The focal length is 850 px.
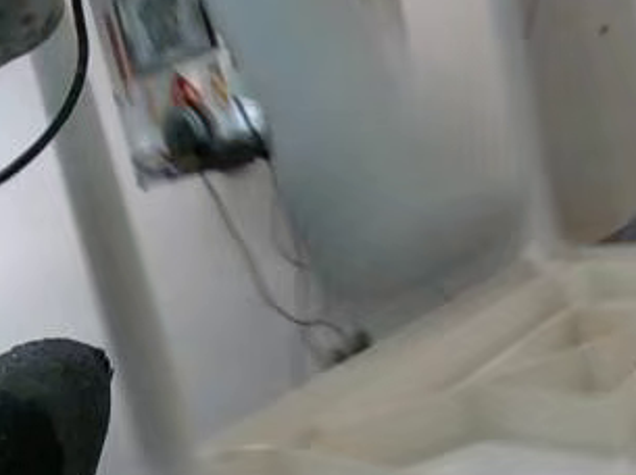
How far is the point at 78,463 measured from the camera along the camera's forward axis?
8.7 centimetres

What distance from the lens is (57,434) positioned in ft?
0.272

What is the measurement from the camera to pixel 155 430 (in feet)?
1.806

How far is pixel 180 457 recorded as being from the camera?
55.1 cm

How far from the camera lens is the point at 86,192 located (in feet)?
1.633
